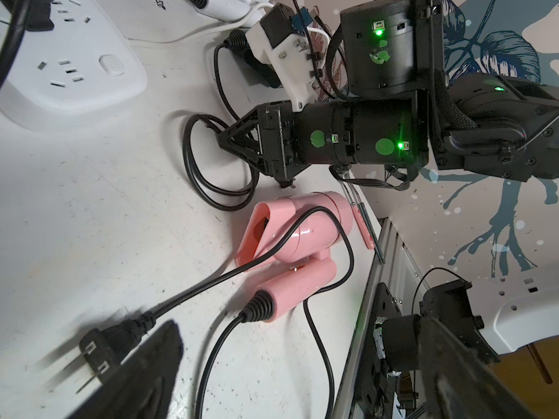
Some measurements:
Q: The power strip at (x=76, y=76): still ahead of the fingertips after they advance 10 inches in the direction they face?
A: no
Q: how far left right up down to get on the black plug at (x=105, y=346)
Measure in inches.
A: Jog 4.3 inches left and 2.7 inches down.
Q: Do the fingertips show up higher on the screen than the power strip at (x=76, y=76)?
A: No.
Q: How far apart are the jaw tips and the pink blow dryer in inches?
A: The fingertips are 8.4 inches from the pink blow dryer.
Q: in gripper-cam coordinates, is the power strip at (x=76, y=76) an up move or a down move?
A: Go up to aim at the power strip at (x=76, y=76).
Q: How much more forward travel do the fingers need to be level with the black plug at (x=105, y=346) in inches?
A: I'd say 1.6 inches.
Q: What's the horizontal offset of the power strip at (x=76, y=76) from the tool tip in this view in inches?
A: It comes to 6.0 inches left.
